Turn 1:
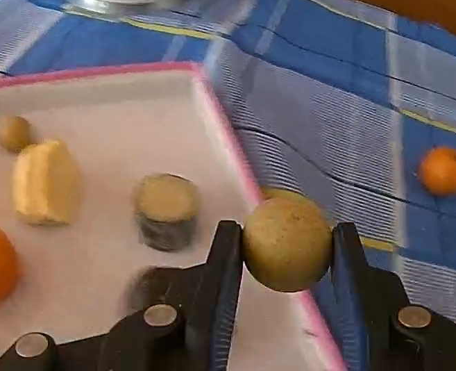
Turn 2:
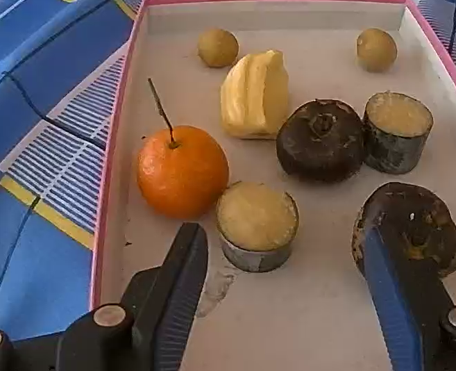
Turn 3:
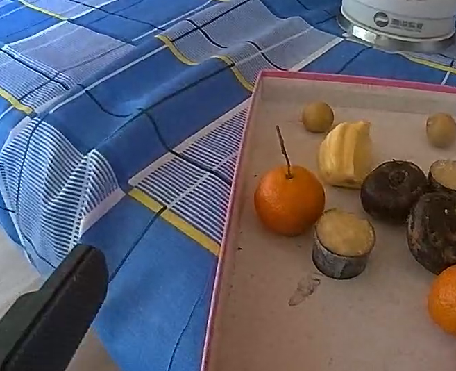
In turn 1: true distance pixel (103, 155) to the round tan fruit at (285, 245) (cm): 19.5
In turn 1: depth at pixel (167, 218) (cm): 22.0
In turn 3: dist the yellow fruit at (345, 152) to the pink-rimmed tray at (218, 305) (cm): 13.4
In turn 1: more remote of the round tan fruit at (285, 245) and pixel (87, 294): pixel (87, 294)
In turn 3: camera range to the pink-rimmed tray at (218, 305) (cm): 19.9
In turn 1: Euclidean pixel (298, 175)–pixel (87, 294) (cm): 14.4
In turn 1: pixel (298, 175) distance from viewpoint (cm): 26.3
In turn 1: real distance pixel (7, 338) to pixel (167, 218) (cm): 10.9
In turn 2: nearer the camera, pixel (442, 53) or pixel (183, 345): pixel (183, 345)
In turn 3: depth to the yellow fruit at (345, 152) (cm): 27.1
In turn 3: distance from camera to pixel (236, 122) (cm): 34.1
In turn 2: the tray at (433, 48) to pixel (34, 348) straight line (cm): 25.3
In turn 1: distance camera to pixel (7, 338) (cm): 18.9
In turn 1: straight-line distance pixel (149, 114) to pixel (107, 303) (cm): 14.2
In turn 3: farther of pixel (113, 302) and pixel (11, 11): pixel (11, 11)
